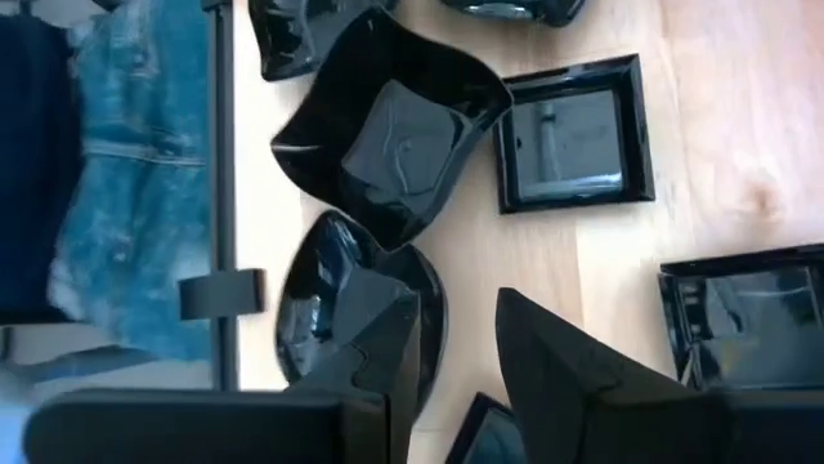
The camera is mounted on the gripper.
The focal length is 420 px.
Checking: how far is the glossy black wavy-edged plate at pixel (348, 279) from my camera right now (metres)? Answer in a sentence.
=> Along the camera's viewing axis, the glossy black wavy-edged plate at pixel (348, 279) is 0.211 metres out.
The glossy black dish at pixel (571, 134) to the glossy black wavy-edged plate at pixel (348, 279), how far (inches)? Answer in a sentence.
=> The distance of the glossy black dish at pixel (571, 134) from the glossy black wavy-edged plate at pixel (348, 279) is about 5.0 inches.
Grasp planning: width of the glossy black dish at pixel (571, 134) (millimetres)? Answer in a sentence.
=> A gripper closing on the glossy black dish at pixel (571, 134) needs an opening of about 64 millimetres.
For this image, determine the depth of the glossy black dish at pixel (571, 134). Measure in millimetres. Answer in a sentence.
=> The distance from the camera to the glossy black dish at pixel (571, 134) is 191 millimetres.
